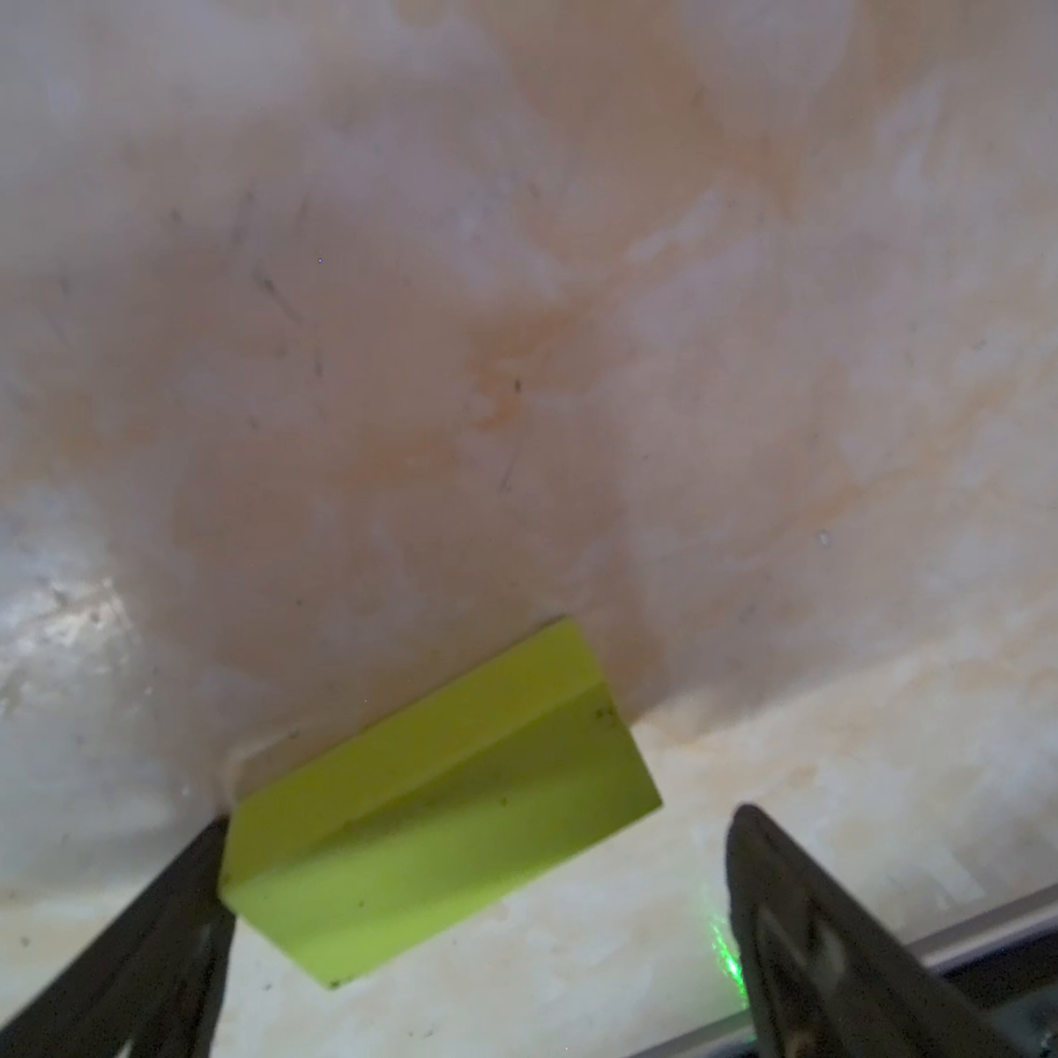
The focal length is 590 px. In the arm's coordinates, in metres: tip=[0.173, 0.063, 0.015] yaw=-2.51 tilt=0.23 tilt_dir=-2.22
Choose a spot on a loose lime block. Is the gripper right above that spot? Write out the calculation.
Loose lime block: at (438, 826)
Spot straight below the gripper: (475, 861)
Error right in the picture ≈ -0.006 m
Error up in the picture ≈ 0.011 m
Picture right, in the arm's axes = (cos(yaw), sin(yaw)) = (cos(-2.51), sin(-2.51)) = (-0.807, -0.590)
Picture up, in the arm's axes = (-sin(yaw), cos(yaw)) = (0.590, -0.807)
Move = error right * picture right + error up * picture up = -0.006 * (-0.807, -0.590) + 0.011 * (0.590, -0.807) = (0.011, -0.005) m
Target = tip + move = (0.173, 0.063) + (0.011, -0.005) = (0.184, 0.058) m
Length of the move = sqrt(0.011^2 + (-0.005)^2) = 0.012 m
Lined up (within 0.02 m)? 0.012 < 0.02, so yes
